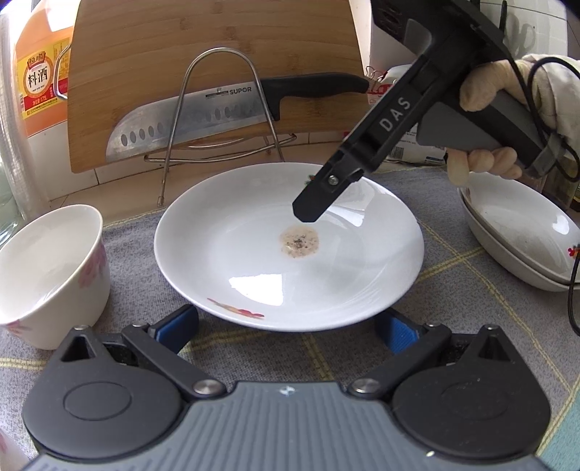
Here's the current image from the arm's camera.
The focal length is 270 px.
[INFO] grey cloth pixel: x=253, y=358
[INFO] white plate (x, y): x=362, y=261
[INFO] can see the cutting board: Y.
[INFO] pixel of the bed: Bed not visible.
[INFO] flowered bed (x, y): No flowered bed in view.
